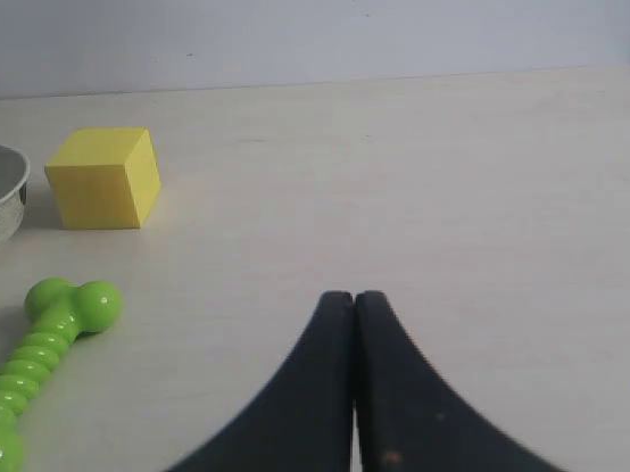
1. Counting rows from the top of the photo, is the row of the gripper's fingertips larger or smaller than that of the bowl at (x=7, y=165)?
Larger.
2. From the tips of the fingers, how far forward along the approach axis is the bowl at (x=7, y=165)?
31 cm.
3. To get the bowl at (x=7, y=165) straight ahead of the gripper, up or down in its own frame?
Down.
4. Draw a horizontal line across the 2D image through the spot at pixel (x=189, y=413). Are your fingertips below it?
No.
